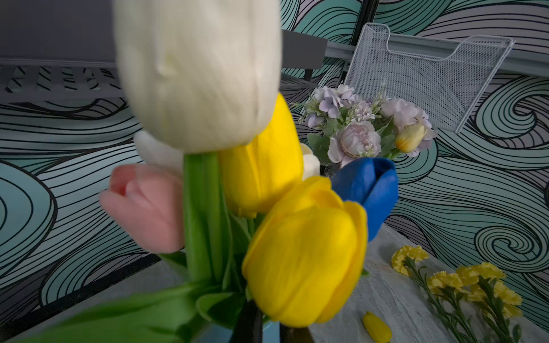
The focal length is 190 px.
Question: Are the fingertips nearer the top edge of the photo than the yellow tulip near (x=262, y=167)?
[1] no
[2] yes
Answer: 1

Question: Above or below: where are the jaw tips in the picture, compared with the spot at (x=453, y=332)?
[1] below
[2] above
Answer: 2

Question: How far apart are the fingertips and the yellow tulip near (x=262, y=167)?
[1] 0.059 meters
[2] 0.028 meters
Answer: 1

